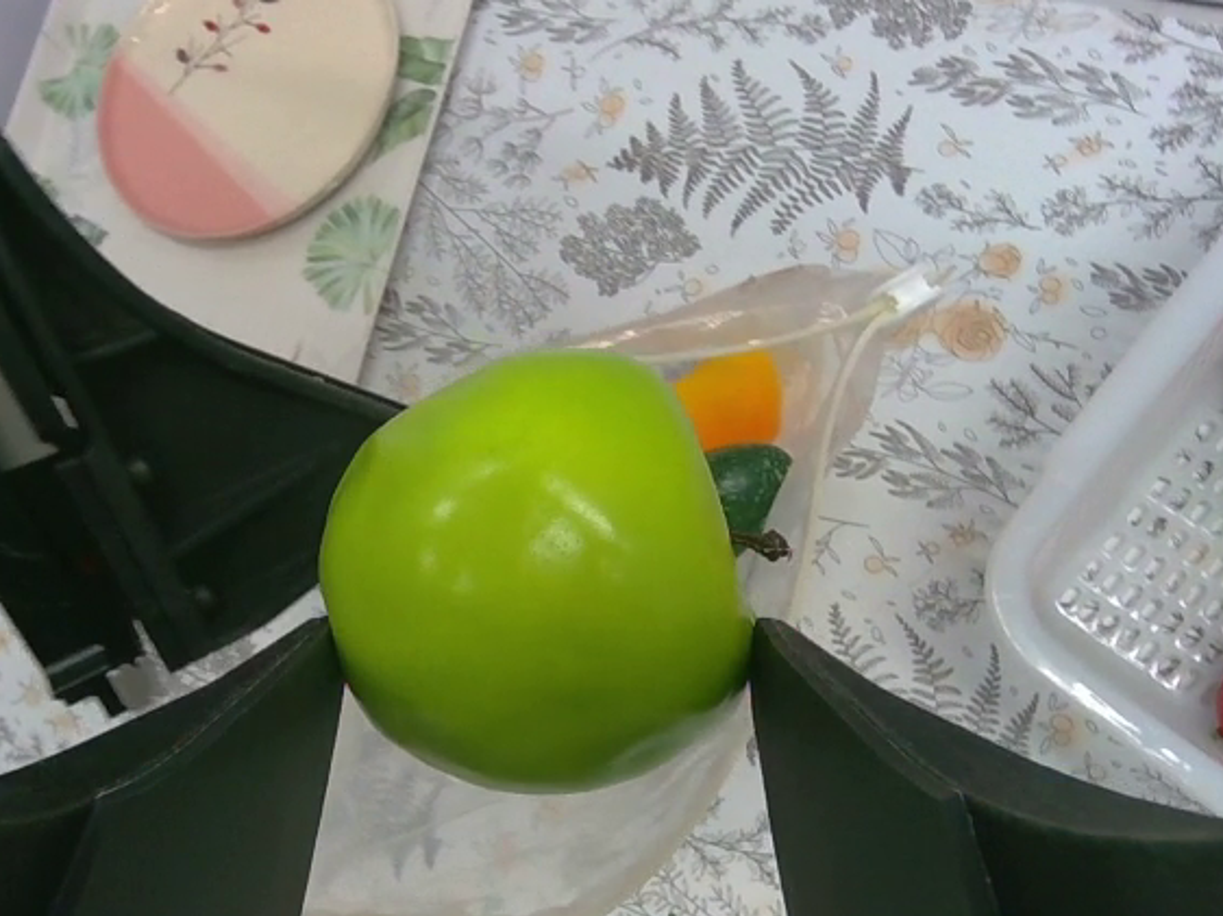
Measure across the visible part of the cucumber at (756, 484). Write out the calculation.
True size ~ 2.7 cm
Opposite edges: (744, 444), (766, 516)
Size in the image = sqrt((766 - 744)**2 + (516 - 444)**2) = 75 px
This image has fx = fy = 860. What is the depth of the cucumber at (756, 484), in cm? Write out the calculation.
Depth = focal length * true size / size in the image = 860 * 2.7 / 75 = 31.0 cm
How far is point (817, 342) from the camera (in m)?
0.428
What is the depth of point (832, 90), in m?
0.450
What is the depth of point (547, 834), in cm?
42.9
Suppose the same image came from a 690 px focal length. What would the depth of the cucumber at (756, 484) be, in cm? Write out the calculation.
Depth = focal length * true size / size in the image = 690 * 2.7 / 75 = 24.8 cm
